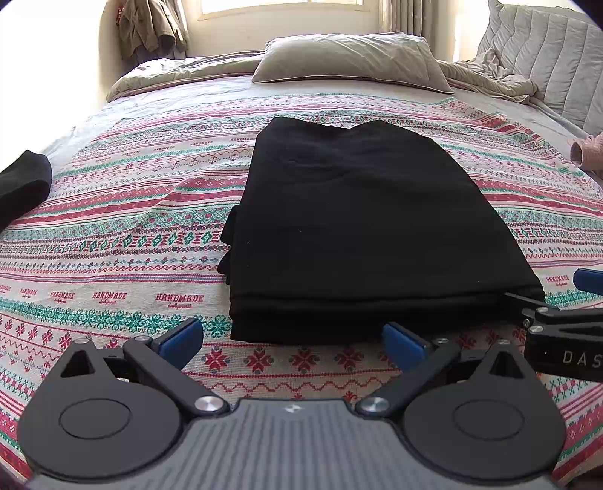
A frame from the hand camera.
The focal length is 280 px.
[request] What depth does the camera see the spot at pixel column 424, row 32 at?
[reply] Approximately 164.5 centimetres
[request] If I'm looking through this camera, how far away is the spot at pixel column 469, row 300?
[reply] Approximately 14.9 centimetres
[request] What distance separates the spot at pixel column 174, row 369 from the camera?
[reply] Approximately 7.4 centimetres
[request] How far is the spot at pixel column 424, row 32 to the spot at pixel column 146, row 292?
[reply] Approximately 275.9 centimetres
